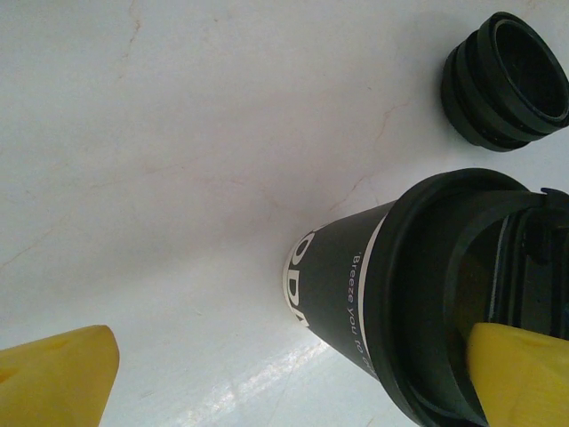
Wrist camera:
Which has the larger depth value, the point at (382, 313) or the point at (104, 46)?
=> the point at (104, 46)
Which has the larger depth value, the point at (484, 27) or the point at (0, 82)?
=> the point at (484, 27)
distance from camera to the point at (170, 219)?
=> 18.2 cm
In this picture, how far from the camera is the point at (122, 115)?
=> 17.8 cm
